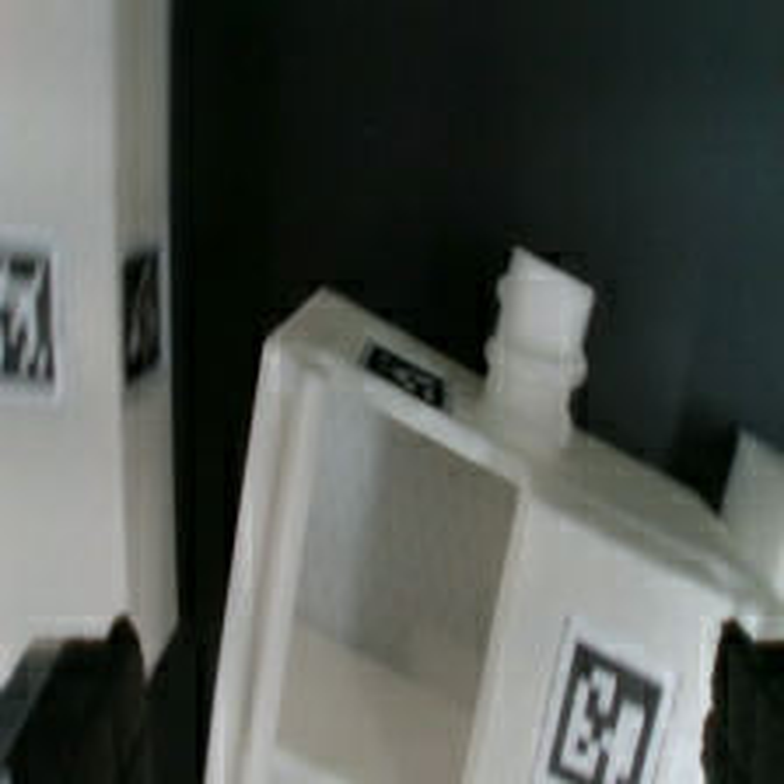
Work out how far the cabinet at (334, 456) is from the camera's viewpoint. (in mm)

approximately 179 mm

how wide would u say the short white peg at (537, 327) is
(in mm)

approximately 22 mm

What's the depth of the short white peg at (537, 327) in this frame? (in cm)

approximately 13.2 cm

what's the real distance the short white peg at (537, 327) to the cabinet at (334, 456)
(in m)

approximately 0.075 m

